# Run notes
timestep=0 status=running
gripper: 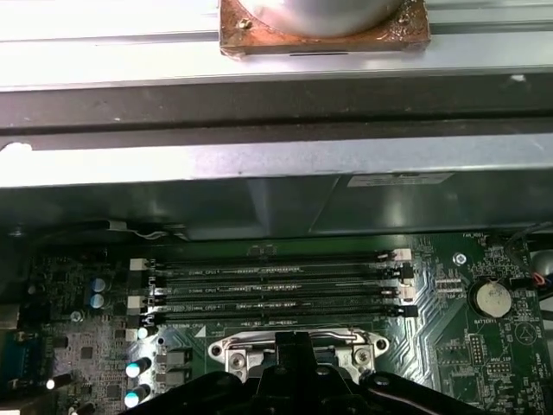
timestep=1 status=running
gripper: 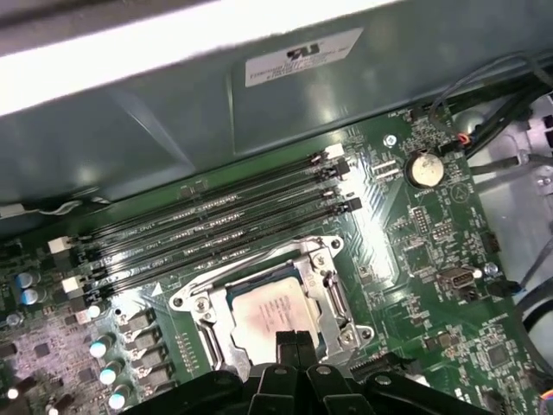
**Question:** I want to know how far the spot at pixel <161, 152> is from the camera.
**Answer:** about 13.2 cm

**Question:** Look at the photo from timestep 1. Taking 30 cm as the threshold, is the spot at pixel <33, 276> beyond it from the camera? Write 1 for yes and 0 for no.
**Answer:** 0

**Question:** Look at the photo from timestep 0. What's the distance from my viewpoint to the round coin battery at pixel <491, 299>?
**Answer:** about 19.4 cm

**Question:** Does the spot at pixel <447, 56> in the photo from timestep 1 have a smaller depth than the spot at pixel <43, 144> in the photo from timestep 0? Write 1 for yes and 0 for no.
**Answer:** 0

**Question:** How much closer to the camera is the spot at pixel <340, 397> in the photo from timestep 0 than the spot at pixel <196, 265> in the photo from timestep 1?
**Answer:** 9.2 cm

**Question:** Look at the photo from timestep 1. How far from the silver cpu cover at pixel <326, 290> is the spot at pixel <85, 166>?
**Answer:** about 13.3 cm

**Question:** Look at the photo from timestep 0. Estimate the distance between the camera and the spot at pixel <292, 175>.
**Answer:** about 6.2 cm

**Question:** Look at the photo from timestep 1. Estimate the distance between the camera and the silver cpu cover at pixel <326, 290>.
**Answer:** about 19.1 cm

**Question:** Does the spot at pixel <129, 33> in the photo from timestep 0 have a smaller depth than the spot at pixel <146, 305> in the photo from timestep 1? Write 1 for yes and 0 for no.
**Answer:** 0

